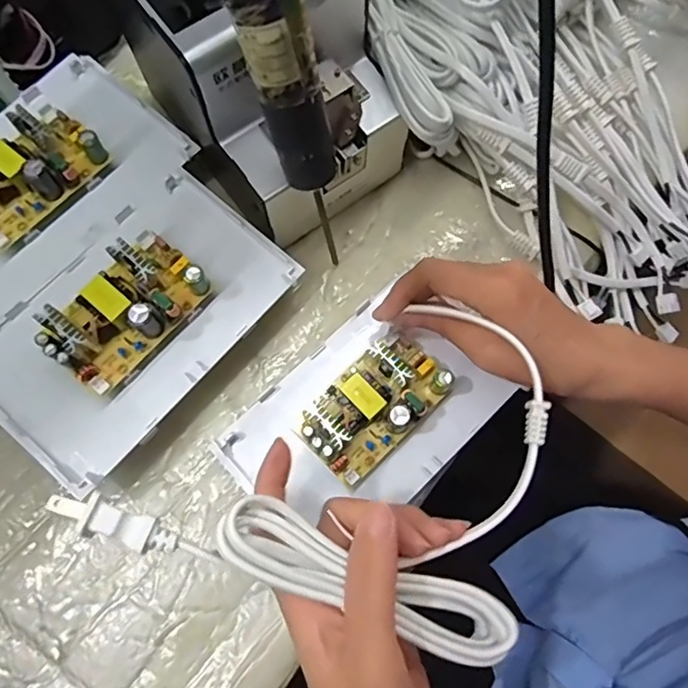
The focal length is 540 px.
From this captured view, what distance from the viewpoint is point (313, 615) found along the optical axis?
0.777 feet

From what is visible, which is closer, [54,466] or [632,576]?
[54,466]

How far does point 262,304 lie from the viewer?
36.5cm

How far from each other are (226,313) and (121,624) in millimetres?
207

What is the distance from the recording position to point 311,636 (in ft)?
0.76

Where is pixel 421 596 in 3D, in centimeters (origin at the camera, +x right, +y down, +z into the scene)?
(3.6, 11.8, 25.5)

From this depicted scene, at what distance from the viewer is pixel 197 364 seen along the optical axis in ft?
1.14

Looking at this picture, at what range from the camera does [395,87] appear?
0.36 m

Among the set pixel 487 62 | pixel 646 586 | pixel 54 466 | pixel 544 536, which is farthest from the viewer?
pixel 544 536

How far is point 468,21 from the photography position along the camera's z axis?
381mm

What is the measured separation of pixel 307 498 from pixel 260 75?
0.26 meters

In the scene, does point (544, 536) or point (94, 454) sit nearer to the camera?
point (94, 454)

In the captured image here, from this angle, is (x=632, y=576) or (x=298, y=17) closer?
(x=298, y=17)

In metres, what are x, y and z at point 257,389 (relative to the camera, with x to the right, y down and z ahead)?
(-0.062, 0.032, 0.389)

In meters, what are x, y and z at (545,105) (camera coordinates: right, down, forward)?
(0.100, -0.119, 0.270)

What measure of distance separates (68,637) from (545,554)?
0.38 m

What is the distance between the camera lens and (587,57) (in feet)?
1.41

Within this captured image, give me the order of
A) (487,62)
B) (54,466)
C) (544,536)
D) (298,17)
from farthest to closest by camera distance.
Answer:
(544,536), (487,62), (54,466), (298,17)

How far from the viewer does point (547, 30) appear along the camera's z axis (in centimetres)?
23.9

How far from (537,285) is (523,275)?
1.0 cm

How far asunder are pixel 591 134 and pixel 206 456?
36.5cm

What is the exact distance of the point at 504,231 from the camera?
1.365 feet

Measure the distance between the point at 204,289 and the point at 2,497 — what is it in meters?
0.19
